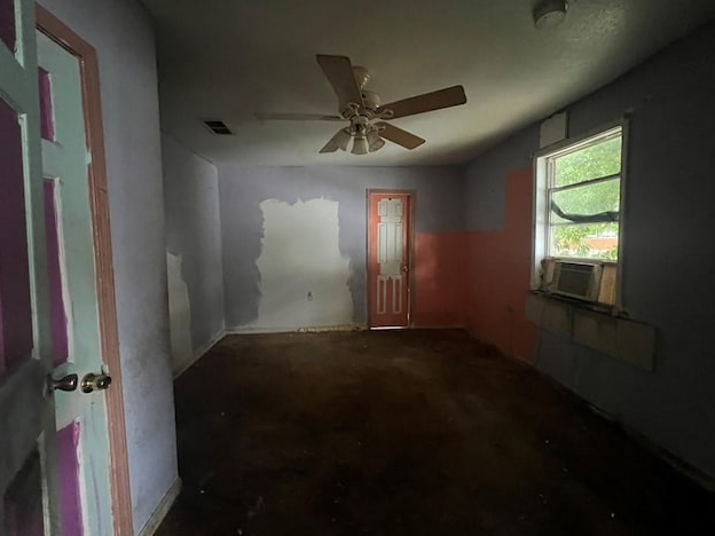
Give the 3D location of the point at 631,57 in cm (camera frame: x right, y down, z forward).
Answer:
(165, -126, 199)

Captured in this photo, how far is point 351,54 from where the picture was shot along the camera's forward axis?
6.18 feet

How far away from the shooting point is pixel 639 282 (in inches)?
84.6

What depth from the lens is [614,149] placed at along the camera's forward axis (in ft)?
7.91

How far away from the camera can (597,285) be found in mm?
2555

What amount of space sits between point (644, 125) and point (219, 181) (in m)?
4.54

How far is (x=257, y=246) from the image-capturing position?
4.76 meters

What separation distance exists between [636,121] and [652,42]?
18.4 inches

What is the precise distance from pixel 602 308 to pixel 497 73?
6.03 ft

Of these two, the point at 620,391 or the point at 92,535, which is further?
the point at 620,391

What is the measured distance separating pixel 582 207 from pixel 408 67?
6.02ft

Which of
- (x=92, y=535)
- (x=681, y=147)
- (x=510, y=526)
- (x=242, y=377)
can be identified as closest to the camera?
(x=92, y=535)

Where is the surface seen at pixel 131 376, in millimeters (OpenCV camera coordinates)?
(-943, 451, 1396)

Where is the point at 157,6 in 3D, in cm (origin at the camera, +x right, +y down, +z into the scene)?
(-89, -117, 148)

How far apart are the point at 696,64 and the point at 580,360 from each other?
6.72ft

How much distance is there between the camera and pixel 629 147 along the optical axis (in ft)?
7.20

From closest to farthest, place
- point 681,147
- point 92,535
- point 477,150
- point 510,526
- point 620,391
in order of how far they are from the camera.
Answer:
point 92,535 < point 510,526 < point 681,147 < point 620,391 < point 477,150

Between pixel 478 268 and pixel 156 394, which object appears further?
pixel 478 268

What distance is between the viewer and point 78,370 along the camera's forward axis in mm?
1076

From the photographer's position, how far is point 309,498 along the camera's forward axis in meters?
1.71

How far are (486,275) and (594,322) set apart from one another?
5.88 feet

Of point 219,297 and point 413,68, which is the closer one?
point 413,68

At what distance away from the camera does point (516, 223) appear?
11.5ft
